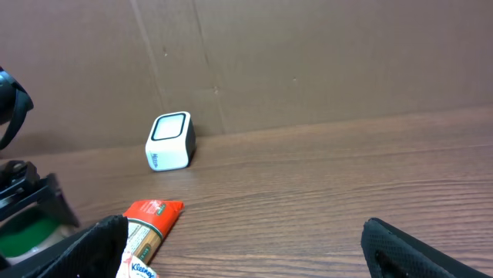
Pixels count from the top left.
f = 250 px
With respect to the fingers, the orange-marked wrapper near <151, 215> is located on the left.
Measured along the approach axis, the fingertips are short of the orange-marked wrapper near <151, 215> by 20.6 centimeters.
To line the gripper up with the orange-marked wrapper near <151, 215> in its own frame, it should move 13.5 centimeters left and 17.7 centimeters down.
